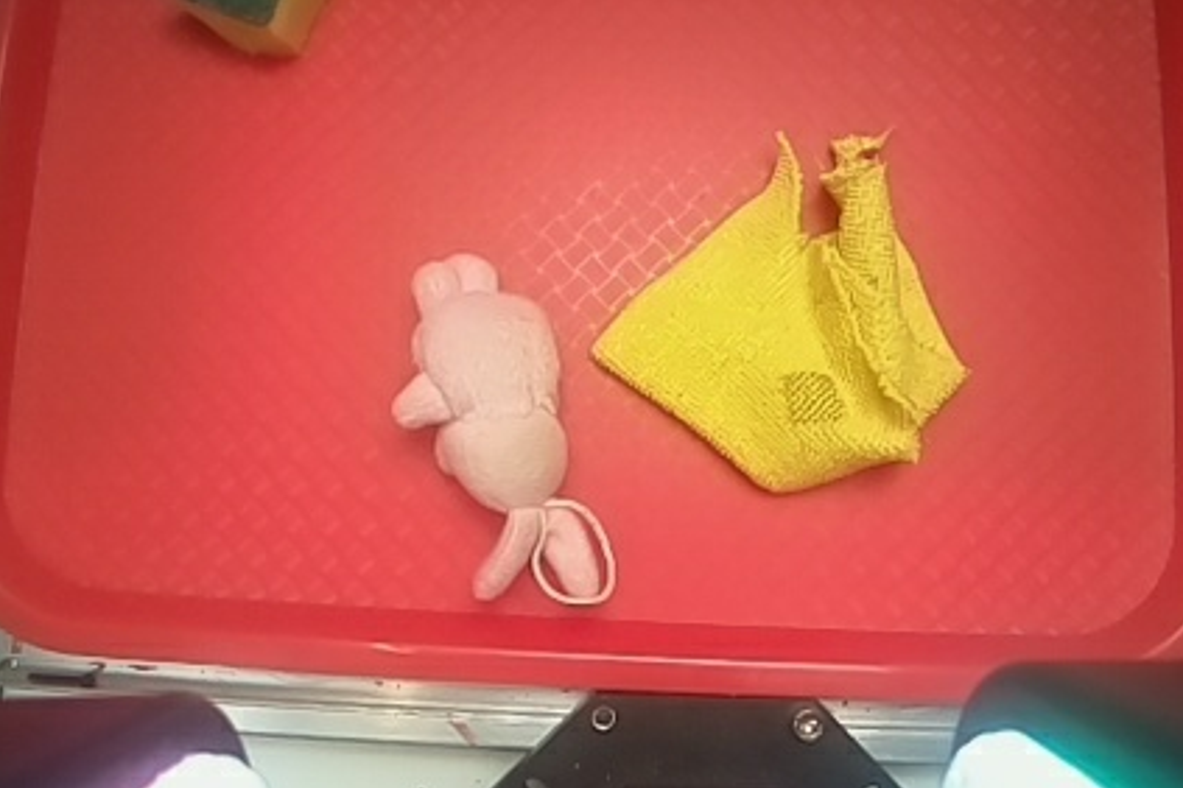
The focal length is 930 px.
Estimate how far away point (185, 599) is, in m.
0.29
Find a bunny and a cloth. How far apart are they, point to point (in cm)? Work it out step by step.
Bunny: at (488, 400), depth ≈ 28.3 cm
Cloth: at (787, 336), depth ≈ 29.8 cm
Offset across the image ≈ 9.7 cm
Depth offset = 29.8 - 28.3 = 1.5 cm
Distance = √(offset across the image² + depth offset²) = √(9.7² + 1.5²) = 9.8 cm
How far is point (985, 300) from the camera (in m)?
0.30
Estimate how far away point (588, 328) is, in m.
0.31
